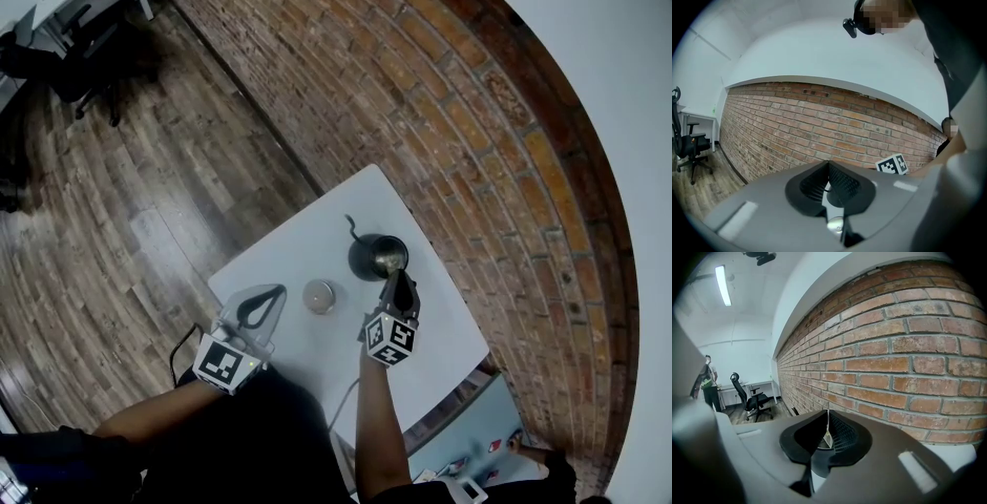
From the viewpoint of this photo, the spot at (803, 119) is 56 centimeters away.
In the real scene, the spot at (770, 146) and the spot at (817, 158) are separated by 44 centimeters, point to point.
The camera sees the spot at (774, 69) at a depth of 48 centimeters.
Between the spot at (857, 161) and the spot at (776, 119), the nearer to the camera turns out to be the spot at (857, 161).
